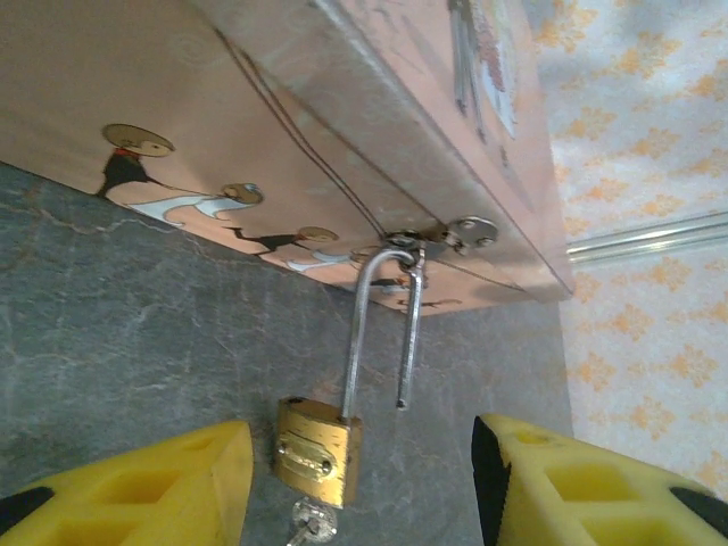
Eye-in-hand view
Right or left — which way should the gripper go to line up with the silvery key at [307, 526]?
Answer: left
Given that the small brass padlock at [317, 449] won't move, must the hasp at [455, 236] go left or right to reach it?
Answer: left
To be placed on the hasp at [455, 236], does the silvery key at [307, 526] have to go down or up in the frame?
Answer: up
